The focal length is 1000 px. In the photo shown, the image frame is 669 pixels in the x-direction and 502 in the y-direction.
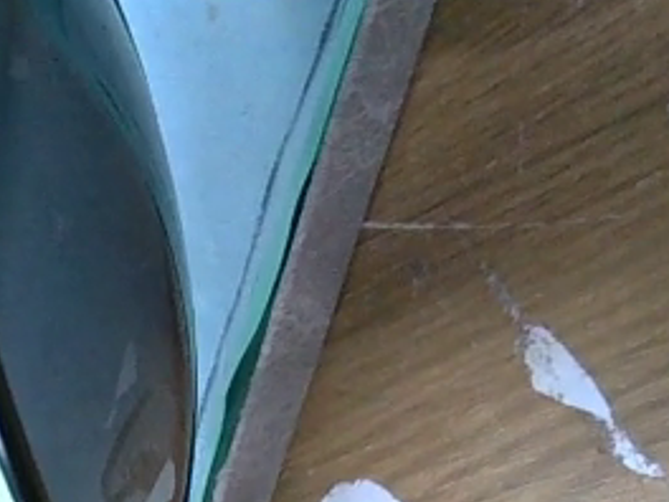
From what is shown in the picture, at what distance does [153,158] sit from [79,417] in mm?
28

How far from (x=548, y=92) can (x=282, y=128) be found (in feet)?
0.112

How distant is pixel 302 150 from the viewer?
134mm

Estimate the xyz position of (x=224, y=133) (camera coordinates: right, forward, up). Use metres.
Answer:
(-0.015, 0.140, 0.016)

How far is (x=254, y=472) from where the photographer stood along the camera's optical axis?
147mm

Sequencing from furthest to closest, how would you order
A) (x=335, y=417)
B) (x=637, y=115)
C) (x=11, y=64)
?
(x=335, y=417) > (x=637, y=115) > (x=11, y=64)

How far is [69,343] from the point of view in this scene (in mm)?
89

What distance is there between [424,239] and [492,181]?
11mm

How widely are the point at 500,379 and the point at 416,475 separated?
19mm

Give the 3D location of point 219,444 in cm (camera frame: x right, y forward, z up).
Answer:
(-1.7, 14.5, -2.9)

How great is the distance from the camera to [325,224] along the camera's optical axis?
0.446ft

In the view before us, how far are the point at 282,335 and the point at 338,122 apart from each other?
0.031 metres

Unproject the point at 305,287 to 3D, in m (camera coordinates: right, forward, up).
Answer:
(-0.004, 0.140, -0.005)

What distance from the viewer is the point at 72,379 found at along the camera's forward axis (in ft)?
0.292

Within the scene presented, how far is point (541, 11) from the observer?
12.1 cm

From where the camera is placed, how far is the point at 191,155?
0.143 m

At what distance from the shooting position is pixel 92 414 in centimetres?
9.2

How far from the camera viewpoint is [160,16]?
0.143 meters

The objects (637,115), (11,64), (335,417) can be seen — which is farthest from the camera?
(335,417)

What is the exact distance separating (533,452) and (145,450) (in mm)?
53

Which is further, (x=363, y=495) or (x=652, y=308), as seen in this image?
(x=363, y=495)

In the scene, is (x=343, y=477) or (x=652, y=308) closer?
(x=652, y=308)

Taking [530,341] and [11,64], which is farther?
[530,341]
